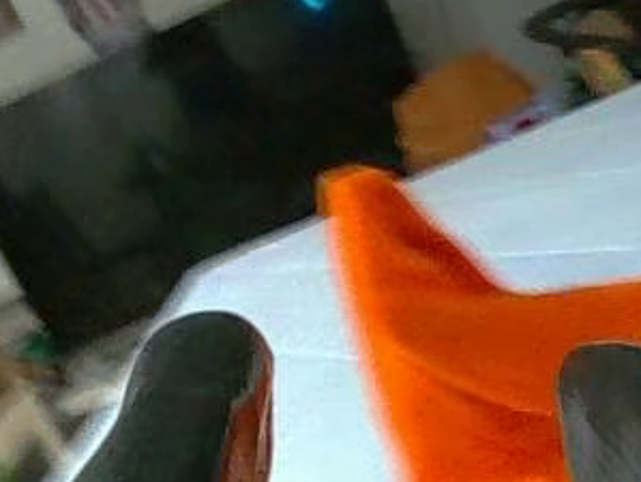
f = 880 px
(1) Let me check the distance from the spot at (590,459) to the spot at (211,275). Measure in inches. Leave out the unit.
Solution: 24.7
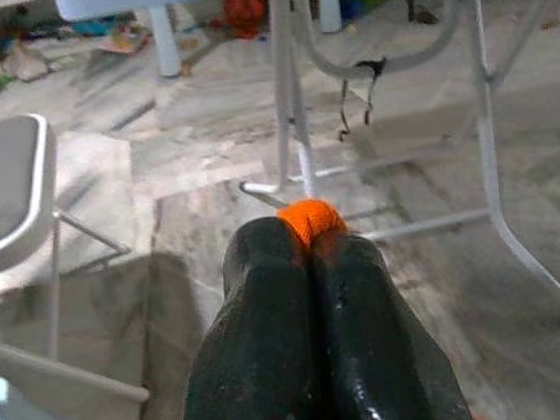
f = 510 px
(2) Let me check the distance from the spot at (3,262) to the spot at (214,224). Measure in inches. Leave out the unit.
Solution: 24.4
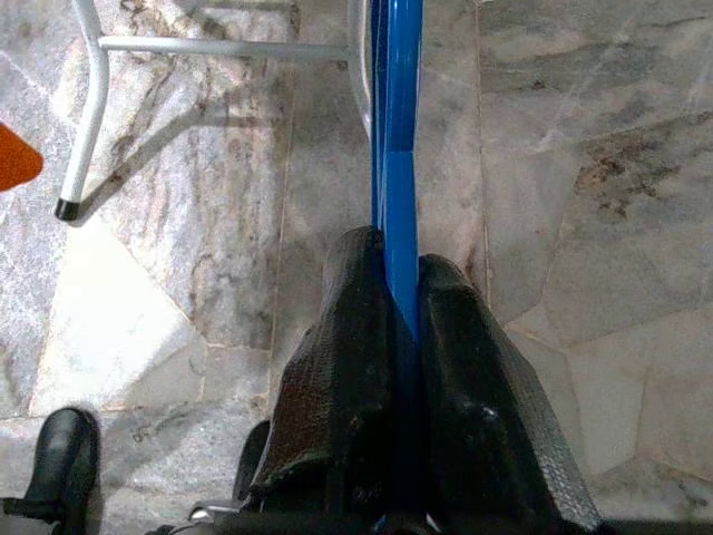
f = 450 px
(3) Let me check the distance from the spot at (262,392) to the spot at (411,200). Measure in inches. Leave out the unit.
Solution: 24.2
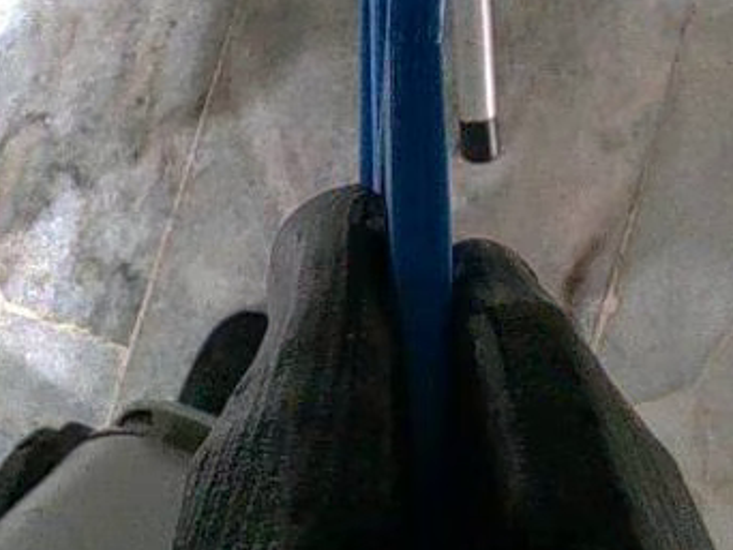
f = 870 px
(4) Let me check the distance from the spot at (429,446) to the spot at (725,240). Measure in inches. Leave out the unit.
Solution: 25.8
